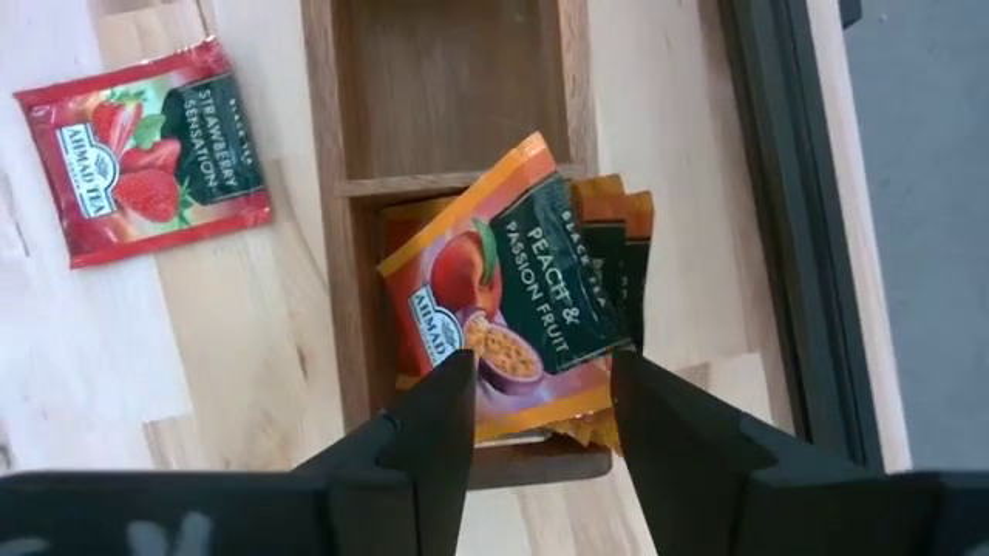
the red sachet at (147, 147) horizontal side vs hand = Left.
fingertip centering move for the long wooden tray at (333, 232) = Left by 5.6 cm and up by 2.0 cm.
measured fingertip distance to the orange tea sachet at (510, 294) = 2.3 cm.
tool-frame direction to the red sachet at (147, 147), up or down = Up.
